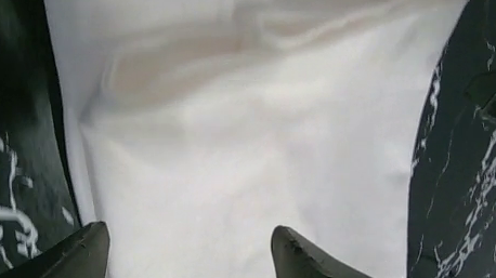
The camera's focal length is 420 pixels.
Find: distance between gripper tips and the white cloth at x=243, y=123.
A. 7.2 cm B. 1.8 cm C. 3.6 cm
A.
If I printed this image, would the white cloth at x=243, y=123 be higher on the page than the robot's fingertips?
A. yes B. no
A.
